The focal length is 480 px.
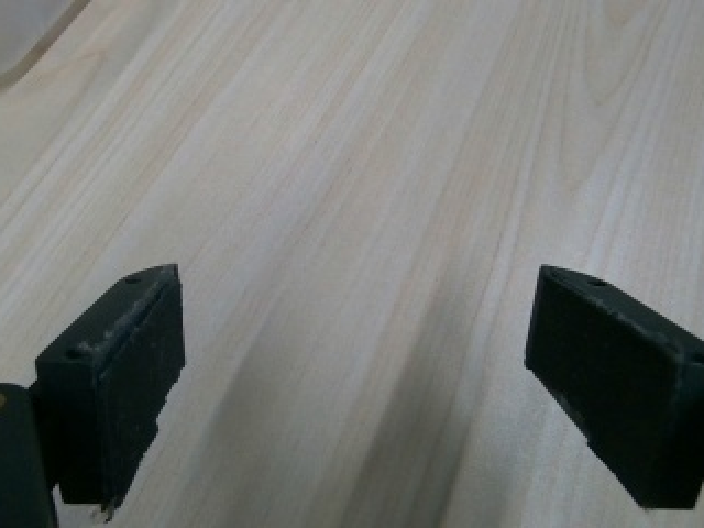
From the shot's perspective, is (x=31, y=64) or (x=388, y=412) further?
(x=31, y=64)

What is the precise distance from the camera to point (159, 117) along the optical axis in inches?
6.11

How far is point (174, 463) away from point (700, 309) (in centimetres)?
15.0

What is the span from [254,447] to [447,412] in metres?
0.050

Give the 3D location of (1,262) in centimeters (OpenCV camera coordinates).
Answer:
(-10.2, 0.0, 13.0)

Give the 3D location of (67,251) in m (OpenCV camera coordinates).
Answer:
(-0.083, -0.004, 0.133)

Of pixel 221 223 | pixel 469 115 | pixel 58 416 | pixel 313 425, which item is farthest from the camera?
pixel 469 115

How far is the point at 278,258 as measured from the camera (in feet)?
0.453

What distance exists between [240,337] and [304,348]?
0.018 metres

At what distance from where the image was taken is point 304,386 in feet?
0.407

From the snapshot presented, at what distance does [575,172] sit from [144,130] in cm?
14.1

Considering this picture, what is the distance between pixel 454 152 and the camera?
15.9cm

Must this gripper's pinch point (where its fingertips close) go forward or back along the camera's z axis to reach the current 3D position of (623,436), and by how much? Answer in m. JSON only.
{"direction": "back", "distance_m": 0.037}

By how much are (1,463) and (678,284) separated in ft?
0.541

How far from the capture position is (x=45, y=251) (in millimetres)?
132

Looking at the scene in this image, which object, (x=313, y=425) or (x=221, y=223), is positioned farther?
(x=221, y=223)

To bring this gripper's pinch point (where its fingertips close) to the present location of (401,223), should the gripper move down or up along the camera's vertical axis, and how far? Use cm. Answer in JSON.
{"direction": "up", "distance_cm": 2.0}

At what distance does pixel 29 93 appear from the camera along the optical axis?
155mm

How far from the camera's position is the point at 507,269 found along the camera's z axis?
0.143 m

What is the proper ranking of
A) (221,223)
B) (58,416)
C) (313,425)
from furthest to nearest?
(221,223)
(313,425)
(58,416)

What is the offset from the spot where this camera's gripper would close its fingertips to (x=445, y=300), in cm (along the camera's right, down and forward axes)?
(2.6, 0.3, 2.3)

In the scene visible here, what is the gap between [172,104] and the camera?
0.518ft

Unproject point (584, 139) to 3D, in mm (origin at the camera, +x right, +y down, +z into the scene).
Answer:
(77, -42, 165)

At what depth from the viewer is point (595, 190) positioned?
0.515 feet

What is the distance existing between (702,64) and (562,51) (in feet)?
0.167

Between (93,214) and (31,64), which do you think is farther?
(31,64)

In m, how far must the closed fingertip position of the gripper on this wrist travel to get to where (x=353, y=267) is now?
0.026
